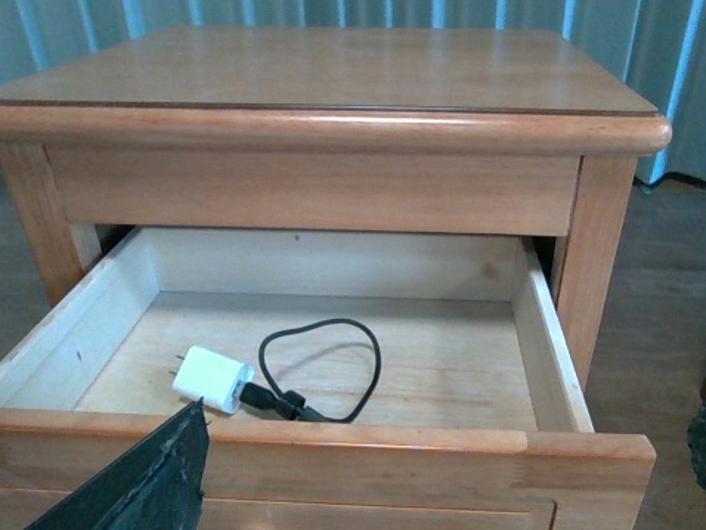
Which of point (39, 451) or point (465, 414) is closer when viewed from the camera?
point (39, 451)

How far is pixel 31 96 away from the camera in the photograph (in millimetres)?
419

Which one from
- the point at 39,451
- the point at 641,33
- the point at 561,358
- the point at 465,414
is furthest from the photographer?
the point at 641,33

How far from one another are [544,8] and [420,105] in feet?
3.883

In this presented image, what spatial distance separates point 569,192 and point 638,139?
5.5 cm

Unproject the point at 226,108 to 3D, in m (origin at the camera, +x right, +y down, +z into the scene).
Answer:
(-0.082, -0.103, 0.396)

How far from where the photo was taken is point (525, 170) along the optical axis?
0.393 metres

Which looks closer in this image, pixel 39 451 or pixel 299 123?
pixel 39 451

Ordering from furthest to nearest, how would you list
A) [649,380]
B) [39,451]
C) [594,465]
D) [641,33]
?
[641,33] → [649,380] → [39,451] → [594,465]

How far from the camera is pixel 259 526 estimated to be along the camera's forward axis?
0.290m

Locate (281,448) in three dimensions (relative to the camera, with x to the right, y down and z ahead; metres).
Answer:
(-0.032, 0.082, 0.261)

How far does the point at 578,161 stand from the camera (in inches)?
15.22

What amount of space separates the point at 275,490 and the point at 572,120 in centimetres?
28.1

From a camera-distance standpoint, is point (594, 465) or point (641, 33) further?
point (641, 33)

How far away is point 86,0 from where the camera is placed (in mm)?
1425

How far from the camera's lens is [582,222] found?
40.8cm

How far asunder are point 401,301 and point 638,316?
2.238 ft

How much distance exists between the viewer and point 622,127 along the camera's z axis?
365mm

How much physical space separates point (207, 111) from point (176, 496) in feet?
1.127

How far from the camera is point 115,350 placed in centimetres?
48.9

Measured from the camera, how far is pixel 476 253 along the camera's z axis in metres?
0.514

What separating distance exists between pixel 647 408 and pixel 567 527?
65.1cm

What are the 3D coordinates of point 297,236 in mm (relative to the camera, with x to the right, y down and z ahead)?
(-48, -24, 526)
